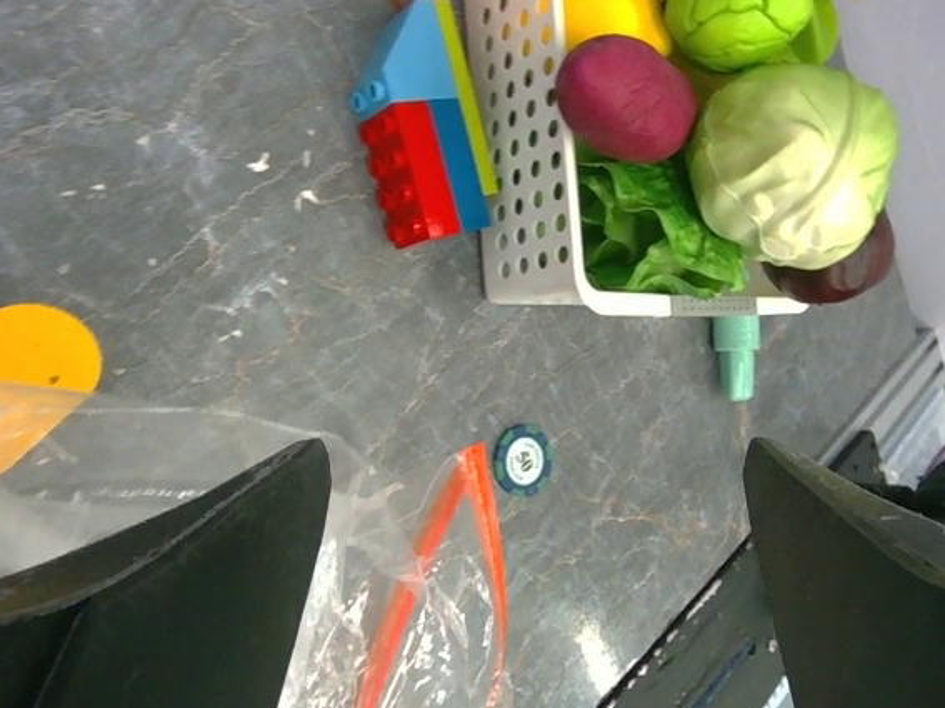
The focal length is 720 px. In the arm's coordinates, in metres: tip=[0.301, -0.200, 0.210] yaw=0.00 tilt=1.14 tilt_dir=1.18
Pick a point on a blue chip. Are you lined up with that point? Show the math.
Blue chip: at (520, 452)
Where the gripper would land, going straight down: (236, 451)
Gap right in the picture ≈ 0.153 m
Gap up in the picture ≈ -0.001 m
Picture right, in the arm's axes = (cos(yaw), sin(yaw)) = (cos(0.00), sin(0.00)) = (1.000, 0.000)
Picture up, in the arm's axes = (-sin(yaw), cos(yaw)) = (0.000, 1.000)
Move = gap right · picture right + gap up · picture up = 0.153 · (1.000, 0.000) + (-0.001) · (0.000, 1.000) = (0.153, -0.001) m
Goal = tip + move = (0.301, -0.200) + (0.153, -0.001) = (0.454, -0.201) m
Length of the move = √(0.153² + (-0.001)²) = 0.153 m
Lined up (within 0.02 m)? 0.153 ≥ 0.02, so no
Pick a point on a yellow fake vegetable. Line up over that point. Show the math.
Yellow fake vegetable: at (629, 17)
Where the gripper would land, going straight down: (236, 451)
Gap right in the picture ≈ 0.137 m
Gap up in the picture ≈ 0.200 m
Picture right, in the arm's axes = (cos(yaw), sin(yaw)) = (cos(0.00), sin(0.00)) = (1.000, 0.000)
Picture up, in the arm's axes = (-sin(yaw), cos(yaw)) = (0.000, 1.000)
Move = gap right · picture right + gap up · picture up = 0.137 · (1.000, 0.000) + 0.200 · (0.000, 1.000) = (0.137, 0.200) m
Goal = tip + move = (0.301, -0.200) + (0.137, 0.200) = (0.438, 0.000) m
Length of the move = √(0.137² + 0.200²) = 0.242 m
Lined up before the move (within 0.02 m)? 0.242 ≥ 0.02, so no
